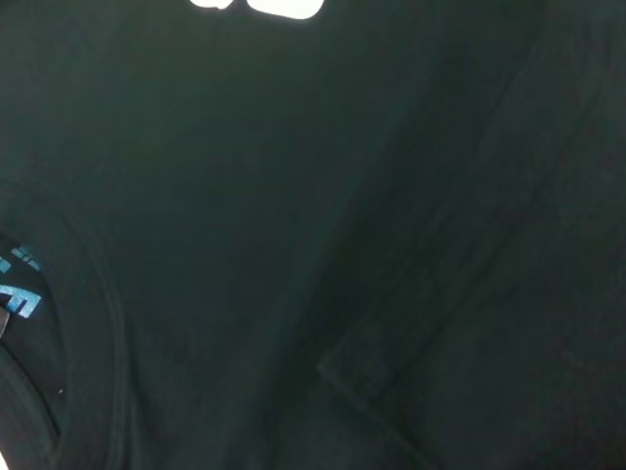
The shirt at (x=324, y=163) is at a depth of 25.6 cm.
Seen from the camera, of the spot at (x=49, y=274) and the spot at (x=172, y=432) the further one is the spot at (x=49, y=274).
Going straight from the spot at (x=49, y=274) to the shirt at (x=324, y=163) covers 12.6 cm.
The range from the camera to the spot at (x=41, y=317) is 30.3 cm.
